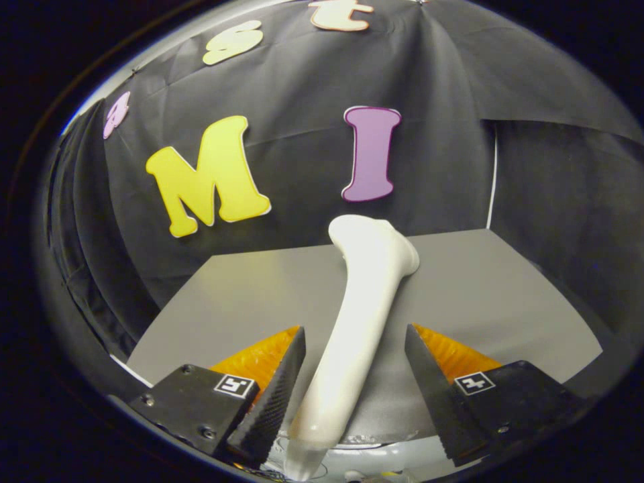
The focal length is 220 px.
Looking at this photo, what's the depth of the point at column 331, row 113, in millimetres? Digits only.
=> 453
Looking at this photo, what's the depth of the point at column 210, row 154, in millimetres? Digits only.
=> 476
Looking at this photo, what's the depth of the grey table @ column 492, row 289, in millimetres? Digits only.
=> 169
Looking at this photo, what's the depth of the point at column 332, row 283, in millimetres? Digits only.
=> 255
